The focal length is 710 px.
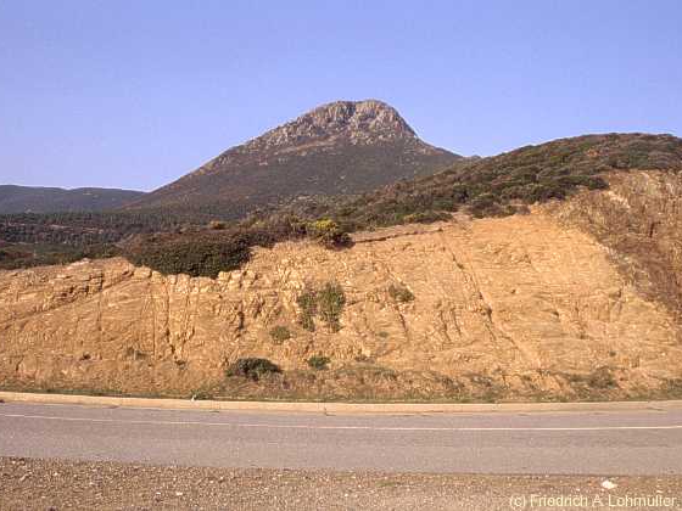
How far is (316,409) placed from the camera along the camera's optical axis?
13942mm

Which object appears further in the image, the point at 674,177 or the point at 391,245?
the point at 674,177

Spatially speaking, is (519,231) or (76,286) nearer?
(76,286)

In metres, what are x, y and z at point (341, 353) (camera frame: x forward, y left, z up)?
(18.36, -0.02, -2.52)

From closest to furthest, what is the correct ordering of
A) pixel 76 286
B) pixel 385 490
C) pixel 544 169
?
pixel 385 490 → pixel 76 286 → pixel 544 169

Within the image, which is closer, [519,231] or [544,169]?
[519,231]

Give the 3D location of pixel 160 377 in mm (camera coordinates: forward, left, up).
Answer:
(17392, 4407, -2982)

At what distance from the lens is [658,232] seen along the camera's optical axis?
23744mm

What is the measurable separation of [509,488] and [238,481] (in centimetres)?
288

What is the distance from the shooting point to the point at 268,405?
556 inches

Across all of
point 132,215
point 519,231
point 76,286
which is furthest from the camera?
point 132,215

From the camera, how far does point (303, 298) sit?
19.8m

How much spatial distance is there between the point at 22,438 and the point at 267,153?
65271 mm

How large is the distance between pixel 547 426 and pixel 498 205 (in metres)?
14.1

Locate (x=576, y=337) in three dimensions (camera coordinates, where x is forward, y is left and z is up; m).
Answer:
(19.12, -6.29, -2.19)

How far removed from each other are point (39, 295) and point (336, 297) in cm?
810

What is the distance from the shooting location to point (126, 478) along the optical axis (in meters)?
7.69

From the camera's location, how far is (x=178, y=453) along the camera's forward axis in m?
9.20

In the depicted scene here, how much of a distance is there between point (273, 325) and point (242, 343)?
3.44 feet

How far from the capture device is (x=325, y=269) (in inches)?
819

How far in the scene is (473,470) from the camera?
27.7ft

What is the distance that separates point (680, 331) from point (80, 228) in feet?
113

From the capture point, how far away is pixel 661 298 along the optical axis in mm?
20610
